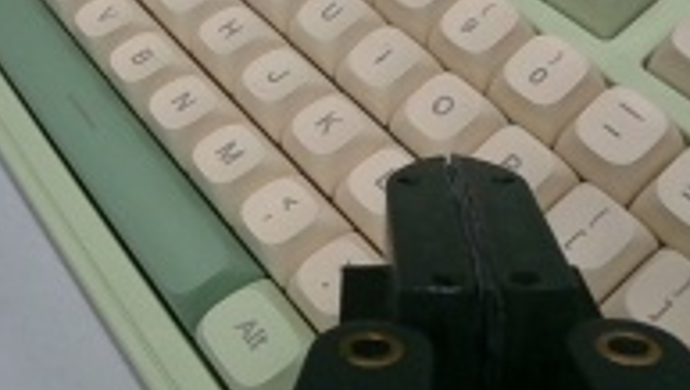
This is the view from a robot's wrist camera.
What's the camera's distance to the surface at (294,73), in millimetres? Somewhere near 168 mm.
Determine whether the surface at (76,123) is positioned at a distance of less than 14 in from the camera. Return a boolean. true
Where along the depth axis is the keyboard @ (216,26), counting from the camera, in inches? 7.1 in, roughly.
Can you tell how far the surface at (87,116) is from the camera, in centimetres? 17.6 cm, roughly.
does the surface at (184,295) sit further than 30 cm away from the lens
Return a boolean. false
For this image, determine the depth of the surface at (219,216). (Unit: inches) It's about 6.3 in away.
